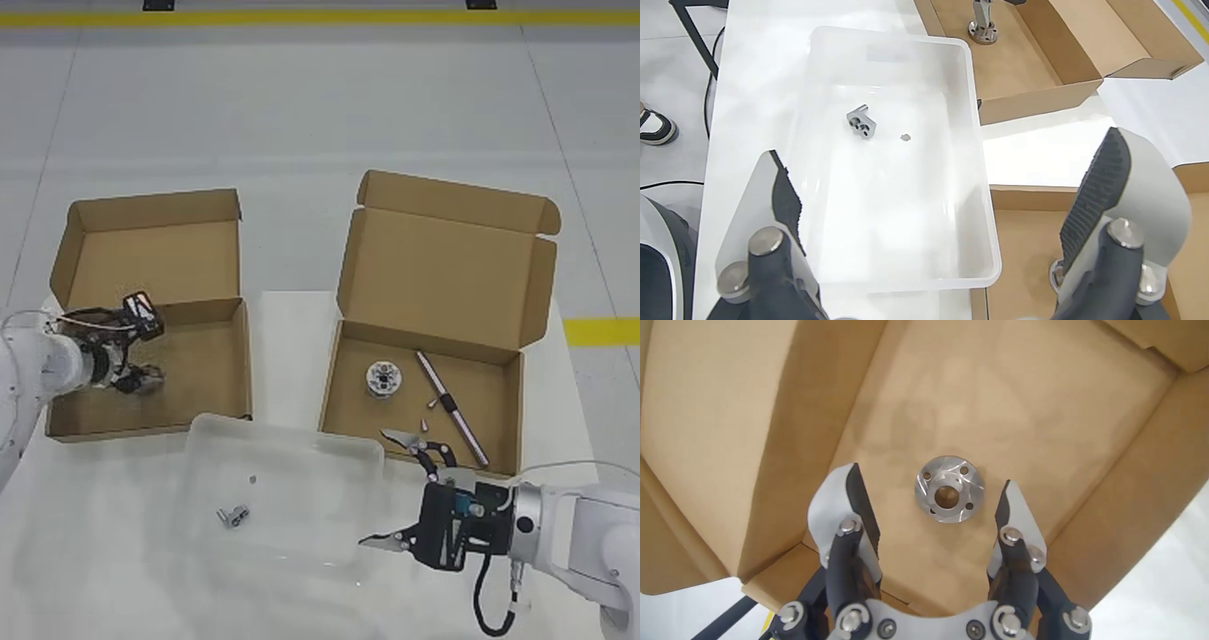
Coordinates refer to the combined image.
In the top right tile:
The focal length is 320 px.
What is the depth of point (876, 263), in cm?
34.3
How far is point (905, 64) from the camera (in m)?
0.458
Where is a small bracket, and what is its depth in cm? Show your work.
Location: (861, 120)
Opposite edges: (855, 109), (868, 138)
Apparent span = √((868 - 855)² + (138 - 109)²) = 32 px
Physical span ≈ 4.4 cm
Distance from the camera = focal length × physical span / apparent span = 320 × 4.4 / 32 = 44.0 cm
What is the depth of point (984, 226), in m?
0.311
